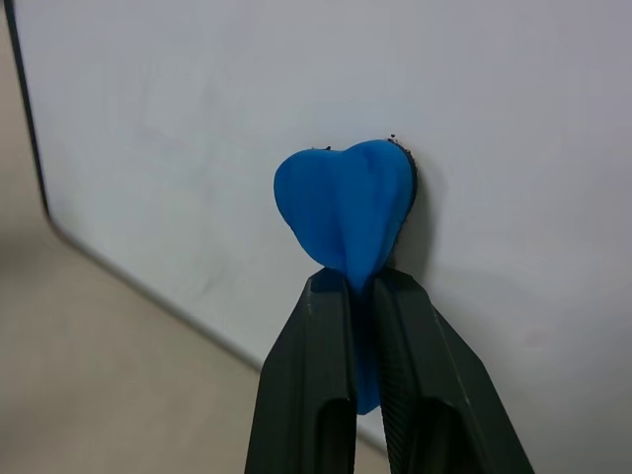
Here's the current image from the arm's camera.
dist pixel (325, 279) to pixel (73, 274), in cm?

~15.8 cm

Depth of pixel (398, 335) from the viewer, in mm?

~70 mm

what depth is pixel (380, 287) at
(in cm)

~8.3 cm

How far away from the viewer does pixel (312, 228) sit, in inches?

~3.8 in

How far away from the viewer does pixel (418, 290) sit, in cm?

~8.0 cm

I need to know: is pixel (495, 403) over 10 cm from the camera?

nope

